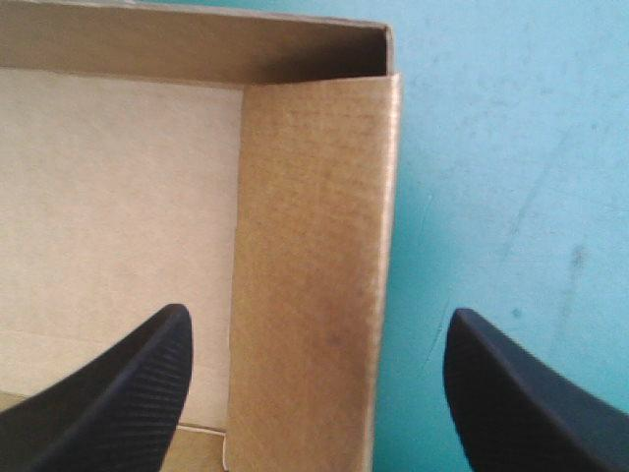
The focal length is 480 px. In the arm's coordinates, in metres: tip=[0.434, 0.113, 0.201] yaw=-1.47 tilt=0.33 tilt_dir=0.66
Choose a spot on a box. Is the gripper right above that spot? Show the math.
Box: pixel (200, 156)
Spot straight below the gripper: (358, 261)
Offset right in the picture ~ -0.080 m
Offset up in the picture ~ 0.048 m
Picture right, in the arm's axes = (cos(yaw), sin(yaw)) = (cos(-1.47), sin(-1.47)) = (0.101, -0.995)
Picture up, in the arm's axes = (-sin(yaw), cos(yaw)) = (0.995, 0.101)
Move = offset right * picture right + offset up * picture up = -0.080 * (0.101, -0.995) + 0.048 * (0.995, 0.101) = (0.040, 0.084) m
New position = tip + move = (0.434, 0.113) + (0.040, 0.084) = (0.474, 0.197) m
Distance to move = sqrt(0.040**2 + 0.084**2) = 0.093 m
Lined up (within 0.02 m)? 0.093 >= 0.02, so no
